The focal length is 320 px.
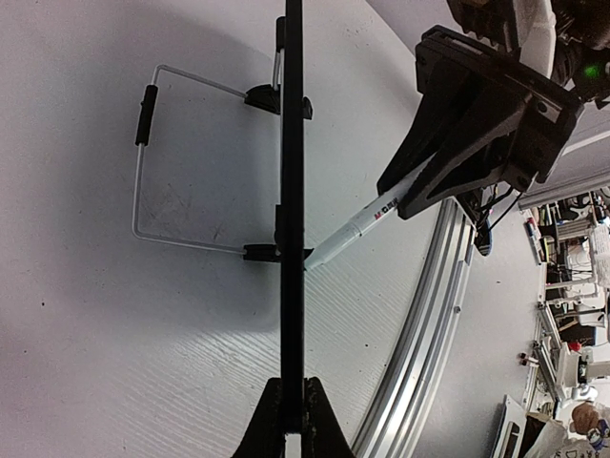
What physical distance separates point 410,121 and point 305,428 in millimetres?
513

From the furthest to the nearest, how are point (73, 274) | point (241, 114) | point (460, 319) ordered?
point (460, 319) > point (241, 114) > point (73, 274)

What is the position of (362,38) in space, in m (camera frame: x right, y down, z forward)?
(0.112, -0.312, 0.482)

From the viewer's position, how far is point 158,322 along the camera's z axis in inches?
8.88

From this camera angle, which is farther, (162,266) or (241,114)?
(241,114)

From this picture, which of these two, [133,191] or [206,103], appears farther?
[206,103]

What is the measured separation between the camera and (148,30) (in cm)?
26.9

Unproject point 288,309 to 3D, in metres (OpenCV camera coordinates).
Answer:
(-0.002, 0.021, 0.077)

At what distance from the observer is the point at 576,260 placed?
2814 millimetres

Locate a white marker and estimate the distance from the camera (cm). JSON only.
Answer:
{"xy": [361, 226], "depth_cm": 14.5}

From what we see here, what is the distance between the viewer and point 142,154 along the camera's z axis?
0.808ft

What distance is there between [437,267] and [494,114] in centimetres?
33.6

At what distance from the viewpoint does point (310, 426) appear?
0.066 metres

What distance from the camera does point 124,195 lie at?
0.231 m

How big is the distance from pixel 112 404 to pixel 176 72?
0.294 metres

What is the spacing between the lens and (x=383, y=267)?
1.232 ft

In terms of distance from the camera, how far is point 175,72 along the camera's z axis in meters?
0.277

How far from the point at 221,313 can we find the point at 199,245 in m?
0.059
